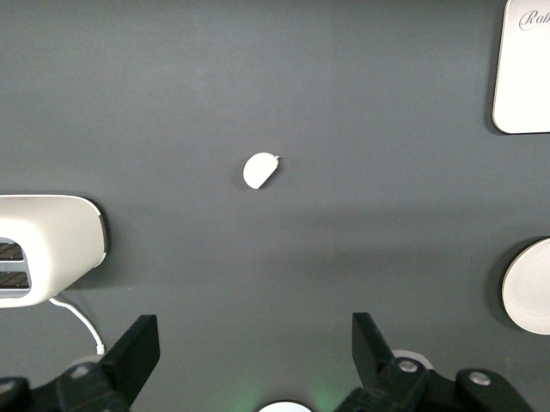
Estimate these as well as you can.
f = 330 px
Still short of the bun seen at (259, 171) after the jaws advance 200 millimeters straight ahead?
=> yes
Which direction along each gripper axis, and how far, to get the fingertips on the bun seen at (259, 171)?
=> 20 millimeters to the left / 91 millimeters up / 386 millimeters forward
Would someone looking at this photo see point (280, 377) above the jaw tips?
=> no
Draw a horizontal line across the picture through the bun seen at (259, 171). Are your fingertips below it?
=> yes
